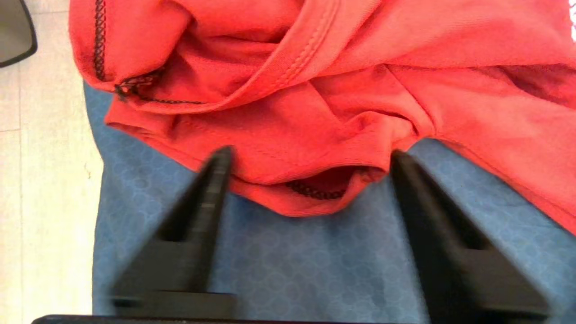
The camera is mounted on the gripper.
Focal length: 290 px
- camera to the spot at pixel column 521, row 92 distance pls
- About 14.7 centimeters from the camera.
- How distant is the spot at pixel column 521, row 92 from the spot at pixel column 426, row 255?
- Around 11.5 centimeters, point to point.
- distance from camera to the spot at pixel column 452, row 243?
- It's about 8.2 centimeters away.
